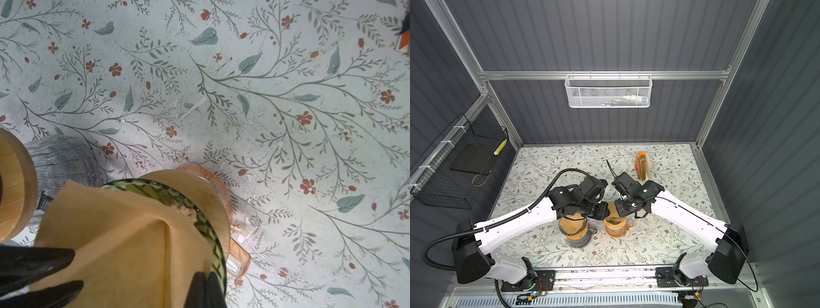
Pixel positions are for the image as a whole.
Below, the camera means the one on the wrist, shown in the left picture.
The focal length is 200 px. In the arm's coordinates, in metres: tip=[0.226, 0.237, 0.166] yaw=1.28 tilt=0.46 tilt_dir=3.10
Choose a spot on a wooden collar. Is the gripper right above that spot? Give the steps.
Wooden collar: at (12, 170)
Spot straight below the gripper: (219, 210)
Error right in the picture ≈ -0.162 m
Error up in the picture ≈ 0.051 m
Picture right, in the arm's axes = (cos(yaw), sin(yaw)) = (cos(1.28), sin(1.28)) = (0.287, 0.958)
Picture up, in the arm's axes = (-sin(yaw), cos(yaw)) = (-0.958, 0.287)
Move = error right · picture right + error up · picture up = -0.162 · (0.287, 0.958) + 0.051 · (-0.958, 0.287) = (-0.095, -0.141) m
New position = tip + move = (0.226, 0.237) + (-0.095, -0.141) = (0.131, 0.096) m
Distance to move = √((-0.095)² + (-0.141)²) = 0.170 m
Lined up (within 0.02 m)? 0.170 ≥ 0.02, so no
